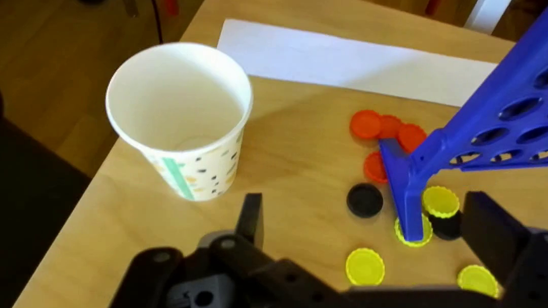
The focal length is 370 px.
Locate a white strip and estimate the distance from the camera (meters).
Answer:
[353, 63], 0.400 meters

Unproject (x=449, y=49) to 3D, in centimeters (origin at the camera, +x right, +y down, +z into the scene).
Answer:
(20.2, -12.1, 42.0)

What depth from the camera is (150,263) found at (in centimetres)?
10.5

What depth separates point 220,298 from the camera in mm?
117

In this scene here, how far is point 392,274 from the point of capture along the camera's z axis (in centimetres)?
29.1

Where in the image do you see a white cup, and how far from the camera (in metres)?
(178, 121), 0.300 metres

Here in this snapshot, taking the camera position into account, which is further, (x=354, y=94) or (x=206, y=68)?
(x=354, y=94)

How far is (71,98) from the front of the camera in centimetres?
121.3

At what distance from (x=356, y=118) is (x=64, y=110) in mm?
1111

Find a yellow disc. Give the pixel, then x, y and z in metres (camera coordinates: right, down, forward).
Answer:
(365,267), at (0.073, 0.090, 0.292)

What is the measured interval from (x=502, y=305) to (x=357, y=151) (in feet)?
0.899

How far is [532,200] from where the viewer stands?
32.9 centimetres

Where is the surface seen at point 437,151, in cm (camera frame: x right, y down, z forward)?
(11.4, -0.2, 25.4)

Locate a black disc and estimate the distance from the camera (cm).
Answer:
(365, 201), 31.6 cm

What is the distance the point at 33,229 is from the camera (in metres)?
0.970

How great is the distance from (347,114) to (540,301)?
29.6 centimetres

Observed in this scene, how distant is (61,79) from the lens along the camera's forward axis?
1.250 metres

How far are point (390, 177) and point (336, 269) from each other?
3.59 inches

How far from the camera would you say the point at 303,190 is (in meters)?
0.324

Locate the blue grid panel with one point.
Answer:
(518,83)

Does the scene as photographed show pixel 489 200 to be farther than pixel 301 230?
No

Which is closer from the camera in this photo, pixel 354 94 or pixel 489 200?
pixel 489 200
